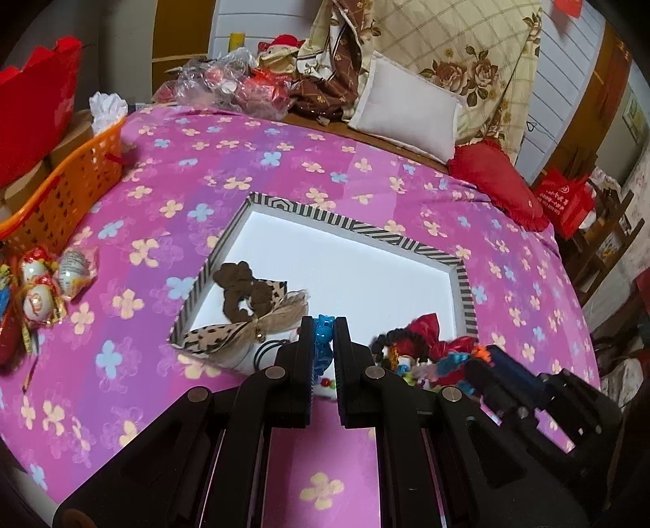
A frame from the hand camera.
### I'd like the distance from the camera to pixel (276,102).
650 millimeters.

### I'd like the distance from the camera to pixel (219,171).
397 millimeters.

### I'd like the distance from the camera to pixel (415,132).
729 millimeters.

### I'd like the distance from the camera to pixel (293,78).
679 millimeters.

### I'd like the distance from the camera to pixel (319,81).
657 millimeters.

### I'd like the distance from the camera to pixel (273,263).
301 millimeters.

